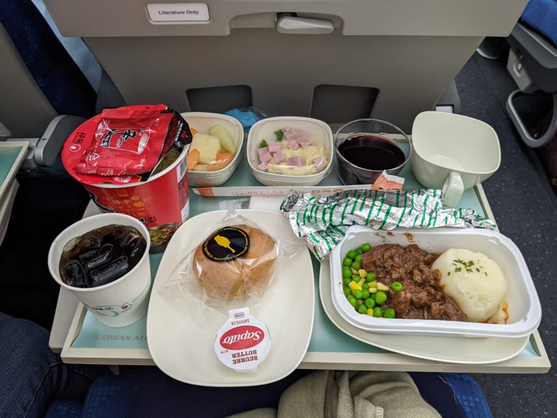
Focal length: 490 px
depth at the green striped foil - 17.4 inches
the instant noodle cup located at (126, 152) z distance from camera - 15.1 inches
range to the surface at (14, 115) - 20.3 inches
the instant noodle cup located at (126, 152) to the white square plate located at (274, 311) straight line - 7.0 inches
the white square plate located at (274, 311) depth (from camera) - 16.5 inches
